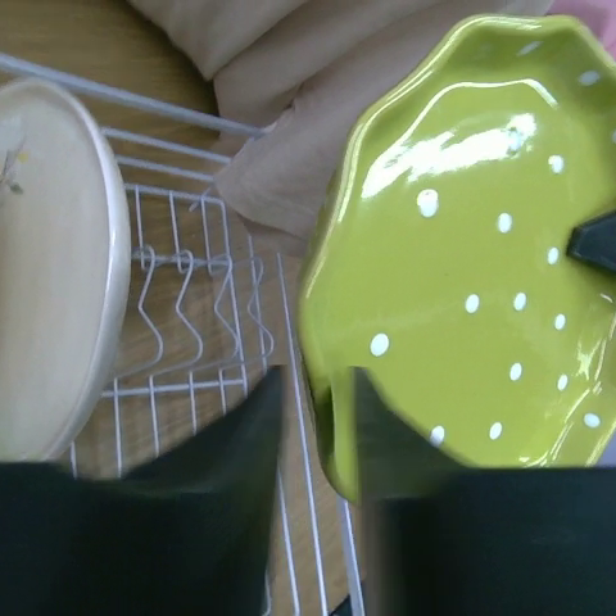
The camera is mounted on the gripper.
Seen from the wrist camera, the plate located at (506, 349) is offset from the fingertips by 74 mm right.
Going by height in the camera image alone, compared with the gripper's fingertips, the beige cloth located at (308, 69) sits higher.
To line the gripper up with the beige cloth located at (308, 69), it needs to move 13 mm left.
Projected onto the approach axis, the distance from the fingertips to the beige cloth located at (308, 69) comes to 240 mm.
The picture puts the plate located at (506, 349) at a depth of 203 mm.
